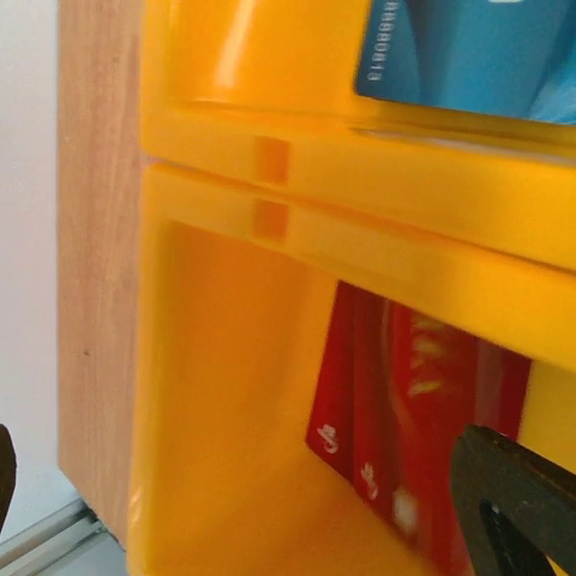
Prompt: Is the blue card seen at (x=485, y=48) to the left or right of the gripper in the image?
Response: Right.

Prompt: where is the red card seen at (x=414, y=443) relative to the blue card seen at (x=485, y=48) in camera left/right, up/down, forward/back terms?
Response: Left by 0 inches, down by 4 inches and forward by 2 inches.

